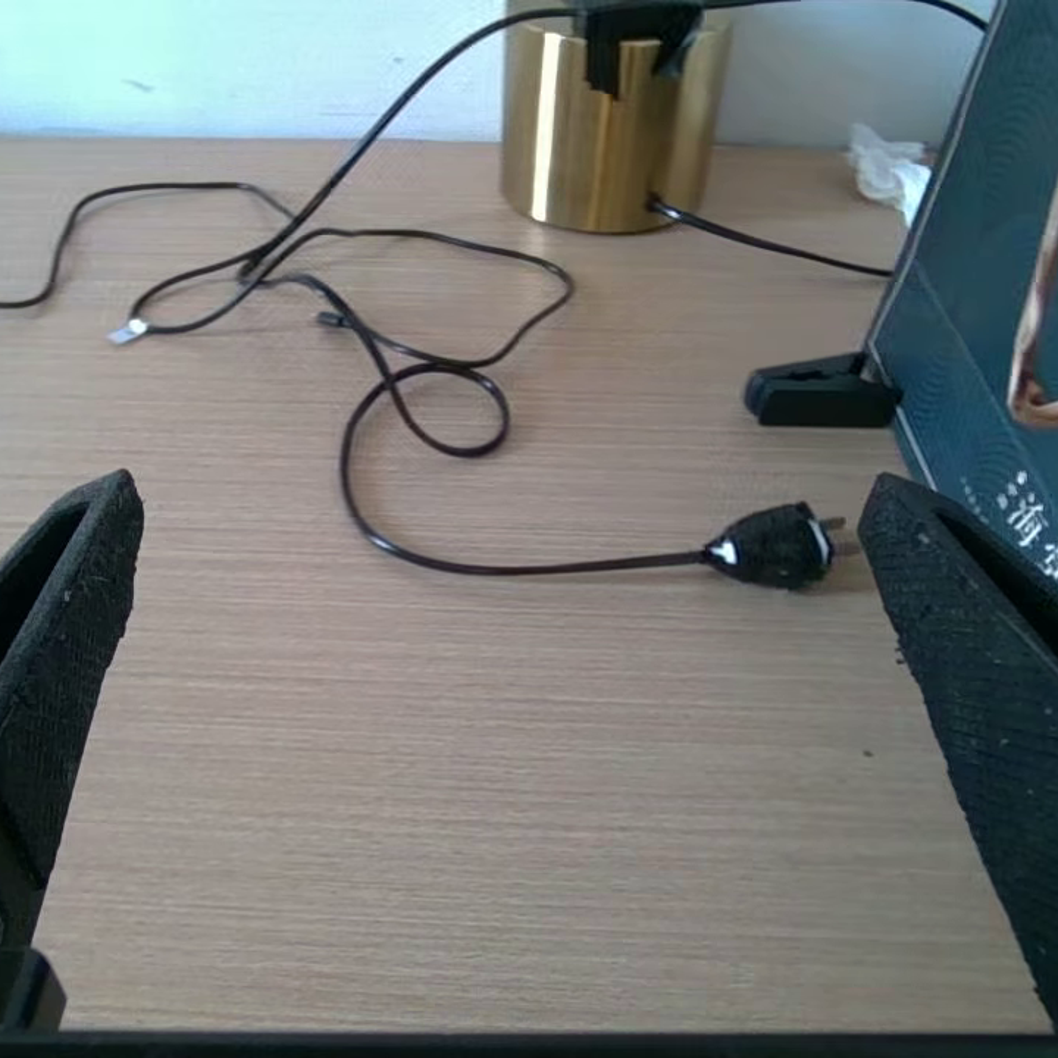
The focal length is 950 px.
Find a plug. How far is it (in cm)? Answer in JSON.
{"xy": [773, 548], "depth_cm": 34.5}
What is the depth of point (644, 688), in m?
0.33
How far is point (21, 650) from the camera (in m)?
0.09
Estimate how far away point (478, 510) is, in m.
0.39
